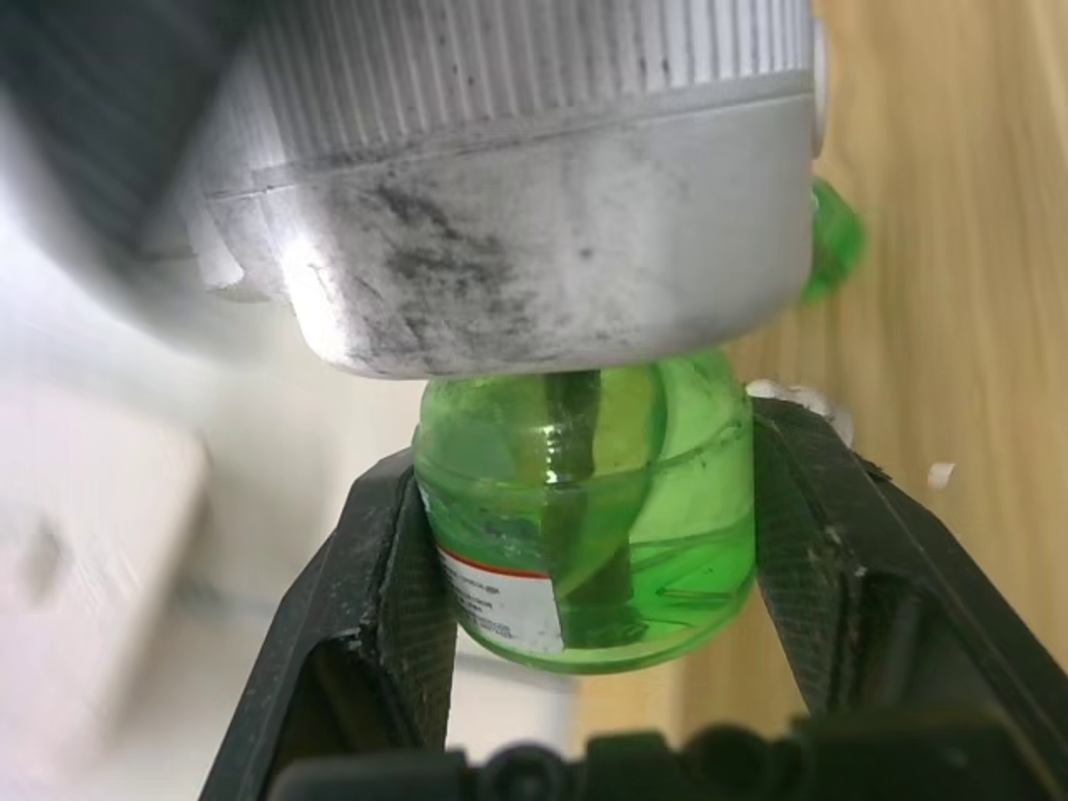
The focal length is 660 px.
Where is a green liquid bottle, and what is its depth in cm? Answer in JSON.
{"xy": [584, 534], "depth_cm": 7.0}
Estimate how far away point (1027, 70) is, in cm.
23.1
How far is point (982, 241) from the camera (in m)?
0.219
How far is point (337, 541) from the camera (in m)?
0.072
